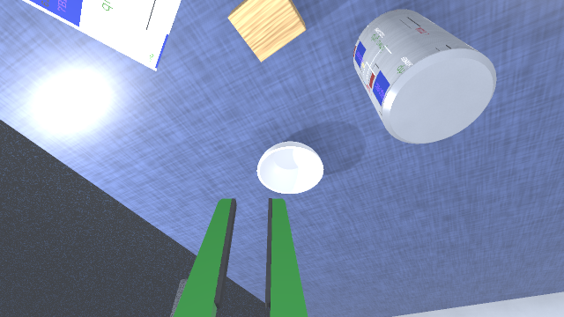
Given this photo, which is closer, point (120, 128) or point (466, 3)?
point (466, 3)

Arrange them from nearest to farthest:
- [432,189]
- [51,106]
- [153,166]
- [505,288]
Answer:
1. [51,106]
2. [153,166]
3. [432,189]
4. [505,288]

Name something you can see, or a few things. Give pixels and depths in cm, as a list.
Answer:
- block [267,25]: 22.3 cm
- can [421,77]: 16.5 cm
- bowl [290,168]: 36.7 cm

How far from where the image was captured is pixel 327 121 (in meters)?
0.319

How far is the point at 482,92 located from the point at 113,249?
2363mm

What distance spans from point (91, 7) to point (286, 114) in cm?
21.2

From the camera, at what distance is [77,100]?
0.299 meters

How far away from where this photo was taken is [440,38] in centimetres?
17.3

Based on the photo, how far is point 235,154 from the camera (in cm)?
35.5

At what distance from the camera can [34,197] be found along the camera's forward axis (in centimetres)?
153.2

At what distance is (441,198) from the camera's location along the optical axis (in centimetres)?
41.8

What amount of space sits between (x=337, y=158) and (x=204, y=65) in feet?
0.678

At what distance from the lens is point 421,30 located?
0.188 meters

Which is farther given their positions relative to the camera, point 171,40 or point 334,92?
point 334,92

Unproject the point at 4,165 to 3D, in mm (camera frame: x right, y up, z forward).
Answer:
(-1451, -35, 1355)

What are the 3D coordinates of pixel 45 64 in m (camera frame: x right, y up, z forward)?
(-0.248, 0.098, 0.271)

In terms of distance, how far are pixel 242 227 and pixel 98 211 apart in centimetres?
159.4

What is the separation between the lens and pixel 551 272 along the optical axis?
59.6 centimetres
